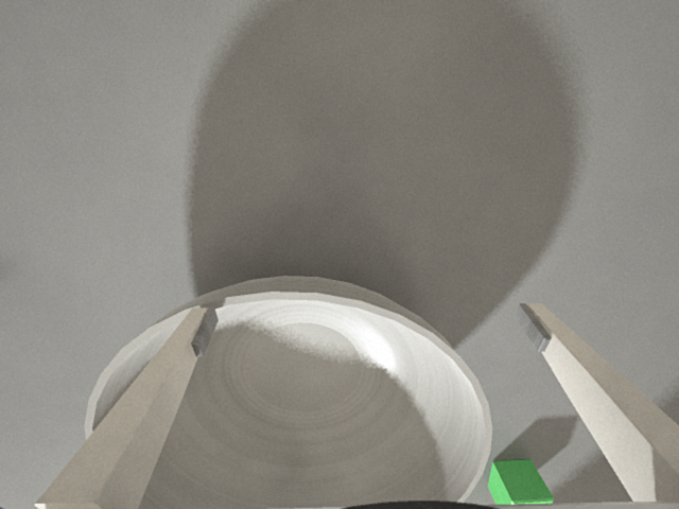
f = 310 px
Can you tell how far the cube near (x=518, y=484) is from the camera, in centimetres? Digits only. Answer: 22.0
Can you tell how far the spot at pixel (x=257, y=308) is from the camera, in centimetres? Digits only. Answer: 16.5
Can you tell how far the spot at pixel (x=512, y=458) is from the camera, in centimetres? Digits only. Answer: 23.6
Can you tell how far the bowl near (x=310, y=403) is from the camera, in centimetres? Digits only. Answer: 20.1
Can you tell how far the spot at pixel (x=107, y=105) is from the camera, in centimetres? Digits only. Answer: 13.5
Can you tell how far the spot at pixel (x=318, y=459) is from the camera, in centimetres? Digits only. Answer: 20.3
